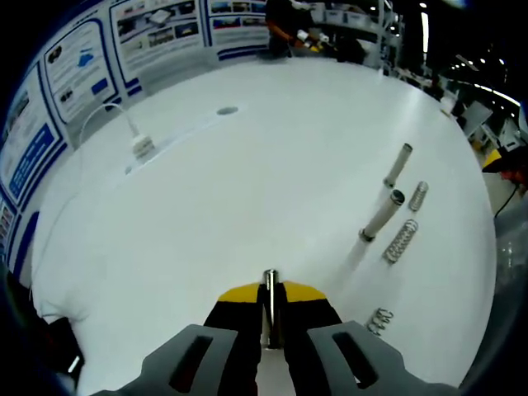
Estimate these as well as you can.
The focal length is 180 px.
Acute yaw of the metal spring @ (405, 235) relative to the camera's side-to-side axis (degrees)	32°
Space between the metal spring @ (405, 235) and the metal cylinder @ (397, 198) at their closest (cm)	1.7 centimetres
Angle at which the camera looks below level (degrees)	52°
